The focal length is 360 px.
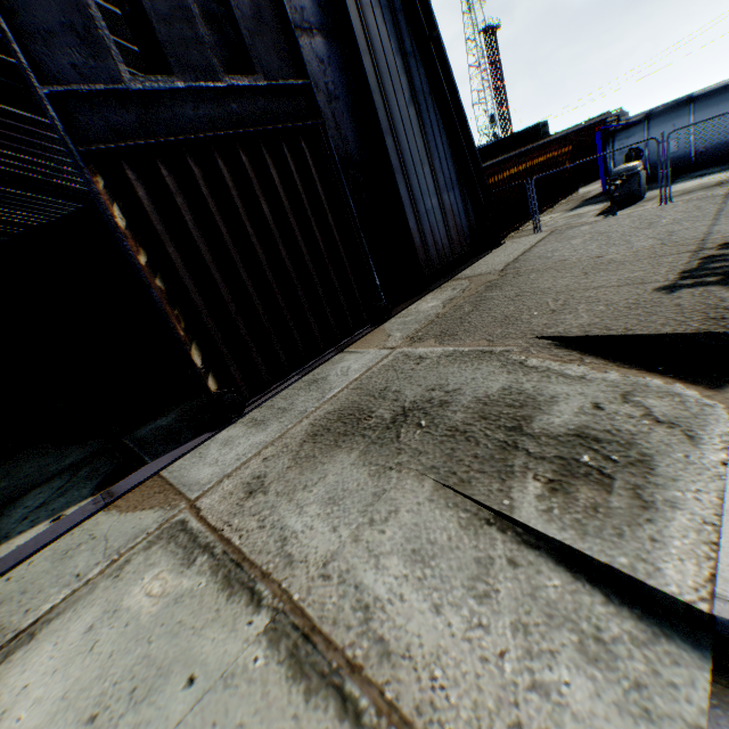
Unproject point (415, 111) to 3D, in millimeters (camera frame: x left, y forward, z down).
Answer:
(-1363, 9805, -6817)

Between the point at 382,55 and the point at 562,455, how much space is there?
1013 cm

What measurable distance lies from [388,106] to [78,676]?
11202 mm

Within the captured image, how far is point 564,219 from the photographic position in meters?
15.9

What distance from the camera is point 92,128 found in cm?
495

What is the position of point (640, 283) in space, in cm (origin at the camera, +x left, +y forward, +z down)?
(-435, 574, -128)

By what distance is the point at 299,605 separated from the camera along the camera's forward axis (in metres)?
2.67

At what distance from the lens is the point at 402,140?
9.49 m

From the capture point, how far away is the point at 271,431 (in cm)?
544

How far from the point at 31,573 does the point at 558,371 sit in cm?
667

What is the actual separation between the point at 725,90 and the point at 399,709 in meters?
22.6

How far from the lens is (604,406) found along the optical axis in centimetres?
388

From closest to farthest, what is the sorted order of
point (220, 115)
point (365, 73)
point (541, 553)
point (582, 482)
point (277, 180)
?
point (541, 553) → point (582, 482) → point (220, 115) → point (277, 180) → point (365, 73)

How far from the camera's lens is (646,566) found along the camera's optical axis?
2494 millimetres

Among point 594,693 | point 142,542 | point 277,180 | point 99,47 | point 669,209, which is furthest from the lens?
point 669,209

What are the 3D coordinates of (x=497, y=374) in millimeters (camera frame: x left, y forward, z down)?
(-1715, 4711, 125)

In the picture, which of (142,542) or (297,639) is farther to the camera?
(142,542)

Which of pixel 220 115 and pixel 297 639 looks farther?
pixel 220 115

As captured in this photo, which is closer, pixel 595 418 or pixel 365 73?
pixel 595 418

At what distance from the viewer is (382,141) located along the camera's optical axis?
873 cm

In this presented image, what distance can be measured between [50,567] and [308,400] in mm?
3674

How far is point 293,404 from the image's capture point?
607 centimetres

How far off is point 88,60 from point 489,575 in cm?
763
